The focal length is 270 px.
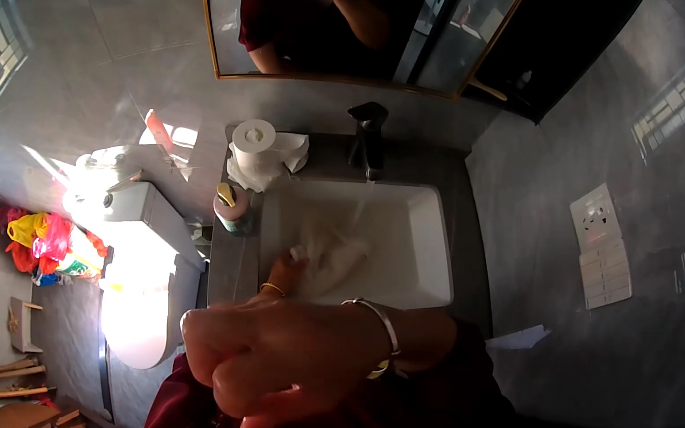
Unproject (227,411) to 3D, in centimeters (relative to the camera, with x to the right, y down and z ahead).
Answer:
(-5.0, 8.7, 8.9)

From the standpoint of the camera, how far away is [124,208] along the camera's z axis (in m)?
0.648

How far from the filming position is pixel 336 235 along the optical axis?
2.178ft

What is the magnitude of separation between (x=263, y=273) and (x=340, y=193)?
0.985 feet

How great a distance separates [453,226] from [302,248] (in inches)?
13.66

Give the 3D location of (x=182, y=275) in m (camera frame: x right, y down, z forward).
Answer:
(-0.664, 0.255, 0.978)

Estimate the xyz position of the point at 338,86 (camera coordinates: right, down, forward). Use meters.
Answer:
(-0.005, -0.241, 0.479)

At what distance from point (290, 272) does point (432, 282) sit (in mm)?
321

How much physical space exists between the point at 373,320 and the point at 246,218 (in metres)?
0.348

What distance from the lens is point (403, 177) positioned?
647 mm

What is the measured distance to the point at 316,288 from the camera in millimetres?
554

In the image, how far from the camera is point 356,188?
715 mm

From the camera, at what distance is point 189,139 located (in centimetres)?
109.1

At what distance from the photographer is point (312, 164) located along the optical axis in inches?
23.55

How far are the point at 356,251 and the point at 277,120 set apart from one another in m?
0.349

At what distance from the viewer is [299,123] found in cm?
53.9

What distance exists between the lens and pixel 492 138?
0.551 metres

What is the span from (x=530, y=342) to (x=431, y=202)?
0.436 m
